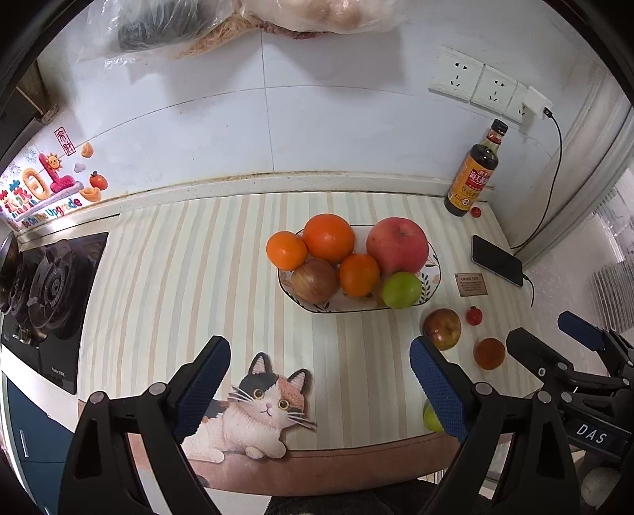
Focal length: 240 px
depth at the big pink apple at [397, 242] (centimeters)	33.4
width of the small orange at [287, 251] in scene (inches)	2.1
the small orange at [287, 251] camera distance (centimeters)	33.0
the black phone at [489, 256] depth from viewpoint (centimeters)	42.2
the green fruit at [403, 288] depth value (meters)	0.315
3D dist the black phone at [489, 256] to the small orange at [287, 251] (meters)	0.415
